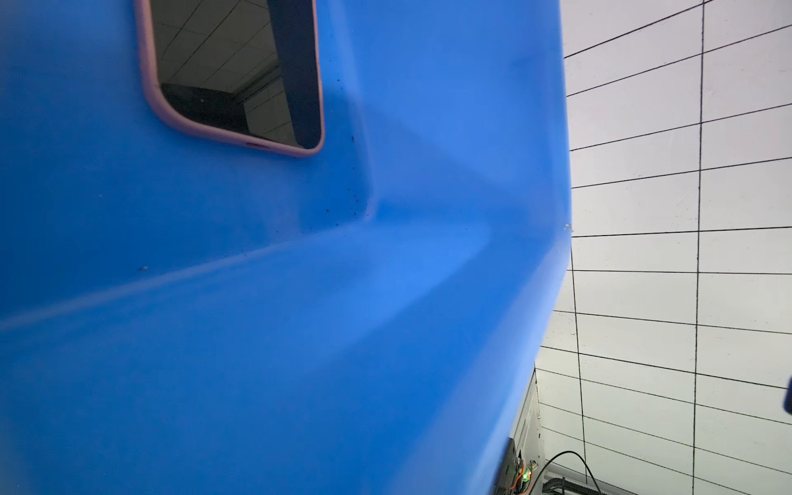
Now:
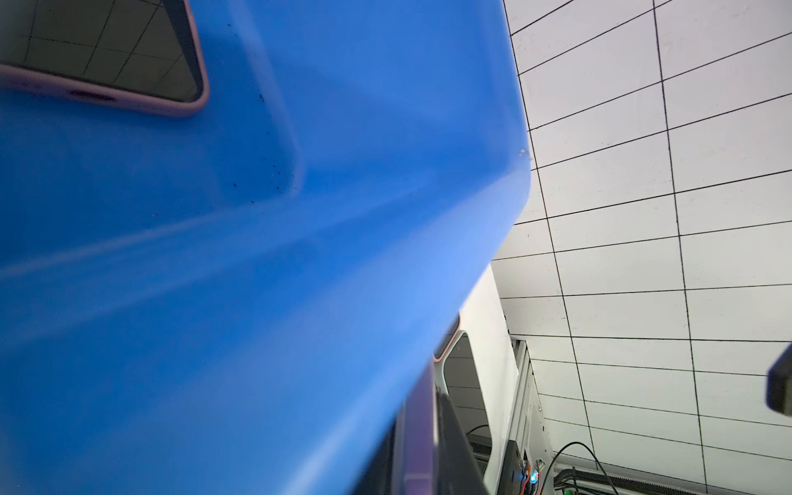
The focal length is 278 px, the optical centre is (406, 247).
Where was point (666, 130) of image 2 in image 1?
[698, 170]
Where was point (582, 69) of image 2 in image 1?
[624, 101]
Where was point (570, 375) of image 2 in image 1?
[572, 390]
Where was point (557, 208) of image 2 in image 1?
[582, 229]
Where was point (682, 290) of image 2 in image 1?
[694, 324]
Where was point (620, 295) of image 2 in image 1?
[631, 321]
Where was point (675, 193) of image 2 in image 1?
[699, 231]
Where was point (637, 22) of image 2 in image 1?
[683, 64]
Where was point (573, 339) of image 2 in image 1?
[580, 356]
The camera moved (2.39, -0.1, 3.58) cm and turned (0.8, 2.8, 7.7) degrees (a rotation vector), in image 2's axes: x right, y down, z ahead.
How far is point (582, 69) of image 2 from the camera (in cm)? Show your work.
Match in image 1: (624, 101)
Lens distortion: small, but non-square pixels can throw off triangulation
Depth by eye ≈ 39.3 cm
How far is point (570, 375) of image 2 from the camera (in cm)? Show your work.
Match in image 1: (572, 390)
Lens distortion: small, but non-square pixels can throw off triangulation
Depth by eye ≈ 55.1 cm
